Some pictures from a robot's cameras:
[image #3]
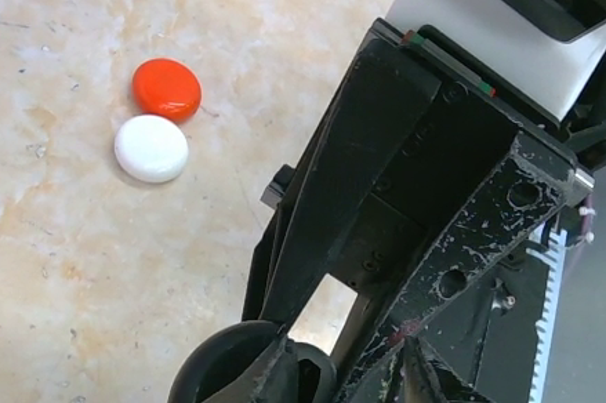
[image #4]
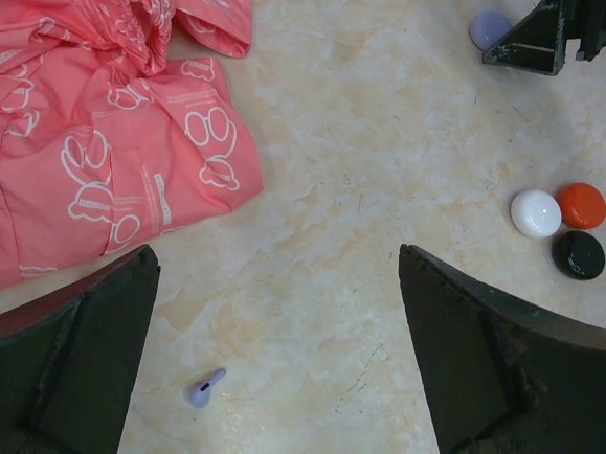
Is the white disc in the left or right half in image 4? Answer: right
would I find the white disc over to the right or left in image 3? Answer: left
